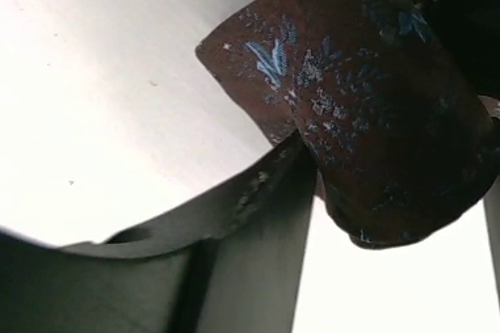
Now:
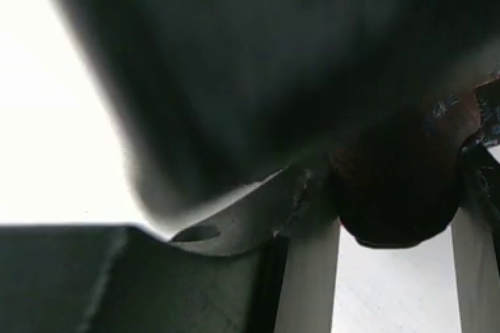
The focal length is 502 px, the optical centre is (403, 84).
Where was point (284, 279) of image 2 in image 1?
on the gripper
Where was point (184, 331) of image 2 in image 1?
on the gripper
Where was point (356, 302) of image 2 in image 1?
hidden
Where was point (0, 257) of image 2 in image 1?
on the gripper
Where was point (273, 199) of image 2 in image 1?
on the gripper
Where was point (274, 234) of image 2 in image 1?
on the gripper
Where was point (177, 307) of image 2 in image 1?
on the gripper
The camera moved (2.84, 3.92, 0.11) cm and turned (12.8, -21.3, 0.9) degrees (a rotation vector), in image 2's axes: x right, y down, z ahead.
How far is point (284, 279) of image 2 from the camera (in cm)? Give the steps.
Same point in image 1: it moves with the camera, so can't triangulate
Depth by eye ≈ 7.0 cm
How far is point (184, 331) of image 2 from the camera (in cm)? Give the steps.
Same point in image 1: it moves with the camera, so can't triangulate
Depth by eye ≈ 4.7 cm
